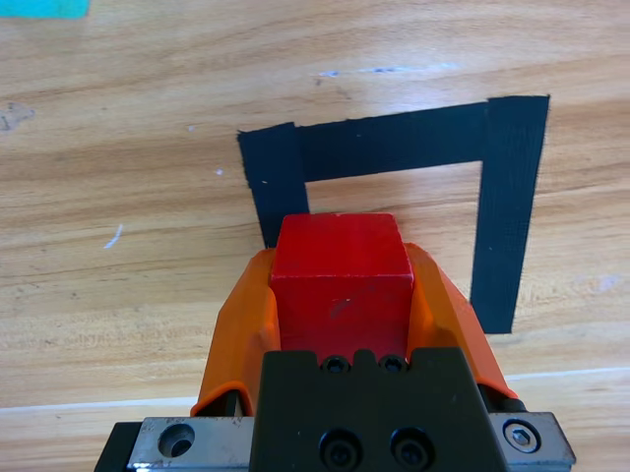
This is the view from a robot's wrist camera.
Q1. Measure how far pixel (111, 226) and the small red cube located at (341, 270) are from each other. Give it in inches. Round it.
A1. About 4 in apart.

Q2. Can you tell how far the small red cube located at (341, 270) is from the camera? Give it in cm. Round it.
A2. The depth is 11 cm.

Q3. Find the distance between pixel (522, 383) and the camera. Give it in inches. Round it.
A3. It's roughly 7 in from the lens.

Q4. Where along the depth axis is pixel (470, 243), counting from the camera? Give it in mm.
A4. 150 mm from the camera.

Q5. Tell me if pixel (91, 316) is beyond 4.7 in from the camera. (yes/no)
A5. yes

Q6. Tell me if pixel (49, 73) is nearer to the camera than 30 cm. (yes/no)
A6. yes

